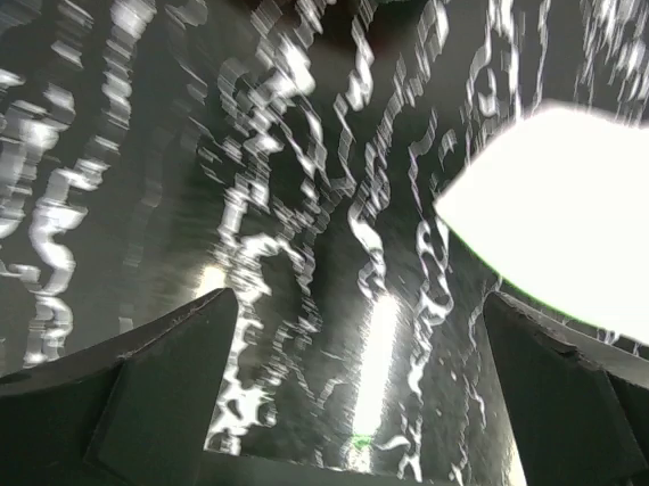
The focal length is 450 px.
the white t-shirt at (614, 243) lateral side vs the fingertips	right
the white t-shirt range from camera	37.9cm
